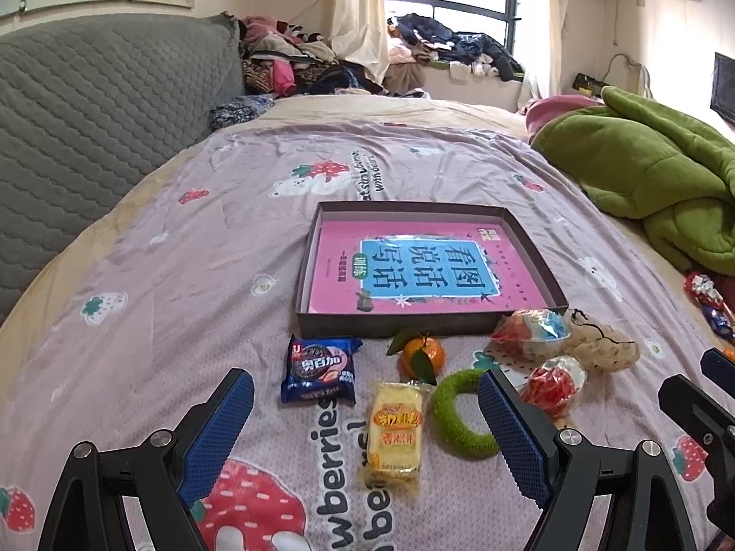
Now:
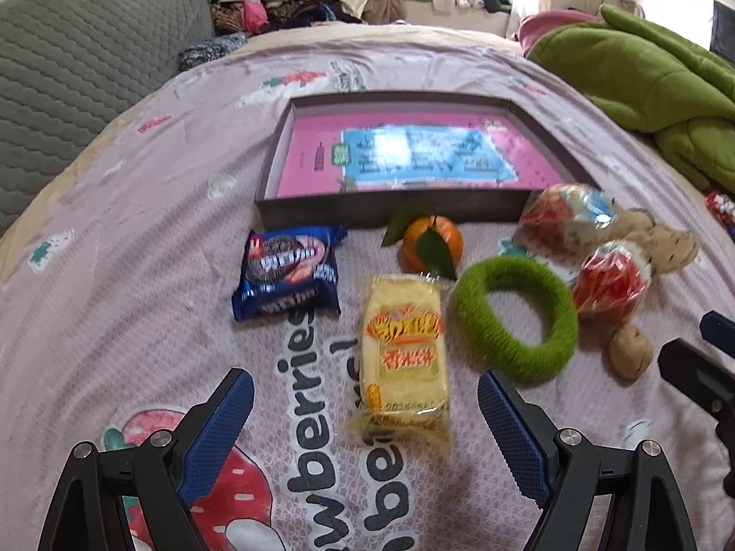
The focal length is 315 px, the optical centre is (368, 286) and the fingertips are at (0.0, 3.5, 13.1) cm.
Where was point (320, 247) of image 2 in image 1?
[344, 356]
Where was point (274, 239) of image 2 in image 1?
[310, 346]
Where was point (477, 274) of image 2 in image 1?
[450, 383]
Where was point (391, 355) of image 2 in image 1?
[387, 435]
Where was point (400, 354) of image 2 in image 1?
[393, 435]
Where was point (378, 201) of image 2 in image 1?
[387, 320]
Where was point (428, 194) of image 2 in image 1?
[424, 316]
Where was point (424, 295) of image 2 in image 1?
[411, 398]
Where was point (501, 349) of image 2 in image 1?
[458, 435]
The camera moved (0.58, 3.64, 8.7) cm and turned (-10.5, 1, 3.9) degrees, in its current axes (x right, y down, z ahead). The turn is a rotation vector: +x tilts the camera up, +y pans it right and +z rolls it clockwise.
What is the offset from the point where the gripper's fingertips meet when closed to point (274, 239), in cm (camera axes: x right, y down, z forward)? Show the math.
Same point in image 1: (310, 346)
Lens distortion: too large to triangulate
Estimated depth ≈ 19.5 cm
Right of the camera ≈ -6.1 cm
Down from the camera ≈ -3.1 cm
From the fingertips = (right, down, depth) - fingertips = (-6.1, -3.1, 19.5) - (0.0, 3.5, 13.1) = (-6.1, -6.6, 6.4) cm
Would closing now pinch that exact spot? no
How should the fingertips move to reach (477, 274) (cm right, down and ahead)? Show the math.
Same point in image 1: (450, 383)
Lens distortion: too large to triangulate
Estimated depth ≈ 16.8 cm
Right of the camera ≈ 6.1 cm
Down from the camera ≈ -0.7 cm
From the fingertips = (right, down, depth) - fingertips = (6.1, -0.7, 16.8) - (0.0, 3.5, 13.1) = (6.1, -4.2, 3.7) cm
Would closing now pinch that exact spot? no
